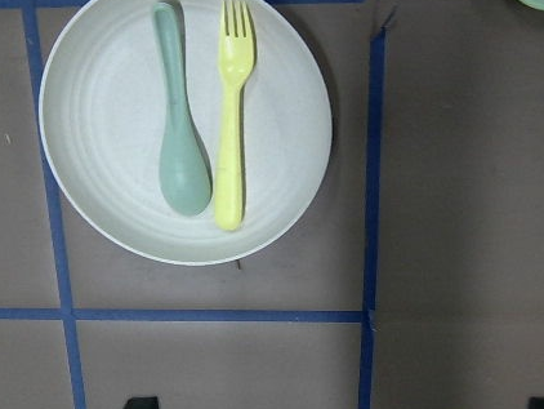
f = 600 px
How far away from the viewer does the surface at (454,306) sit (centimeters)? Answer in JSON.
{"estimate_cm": 46.4}

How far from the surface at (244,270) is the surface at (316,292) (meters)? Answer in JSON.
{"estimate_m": 0.059}

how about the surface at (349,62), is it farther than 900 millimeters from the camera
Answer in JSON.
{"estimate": false}

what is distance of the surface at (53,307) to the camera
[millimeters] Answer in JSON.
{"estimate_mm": 481}

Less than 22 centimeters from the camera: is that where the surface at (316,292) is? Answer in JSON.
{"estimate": false}

